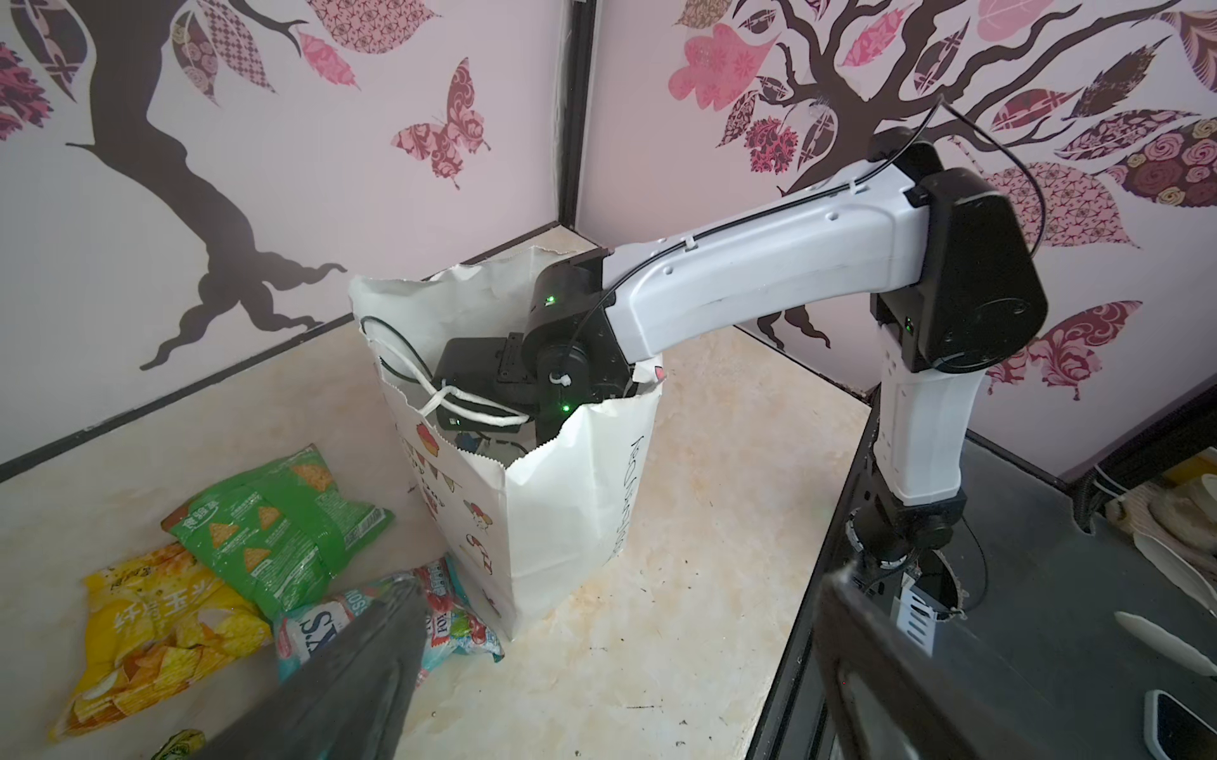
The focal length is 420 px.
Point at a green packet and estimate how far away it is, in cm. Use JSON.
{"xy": [272, 526], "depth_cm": 38.7}
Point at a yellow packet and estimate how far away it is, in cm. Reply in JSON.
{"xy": [171, 621], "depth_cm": 35.8}
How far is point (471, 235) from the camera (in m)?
0.836
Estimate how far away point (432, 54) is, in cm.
62.2
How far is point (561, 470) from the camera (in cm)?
24.9
